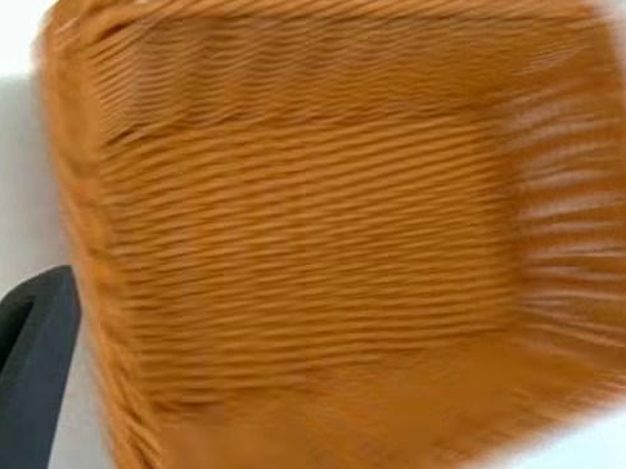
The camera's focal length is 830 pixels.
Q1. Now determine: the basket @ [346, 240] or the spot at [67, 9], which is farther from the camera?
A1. The basket @ [346, 240]

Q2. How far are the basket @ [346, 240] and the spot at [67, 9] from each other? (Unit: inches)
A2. 7.3 inches

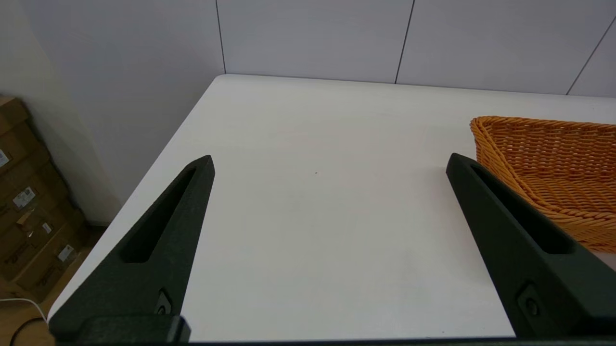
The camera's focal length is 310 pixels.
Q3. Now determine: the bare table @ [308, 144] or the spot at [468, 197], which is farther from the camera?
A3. The bare table @ [308, 144]

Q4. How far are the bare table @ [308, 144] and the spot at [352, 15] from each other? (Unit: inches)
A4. 12.0 inches

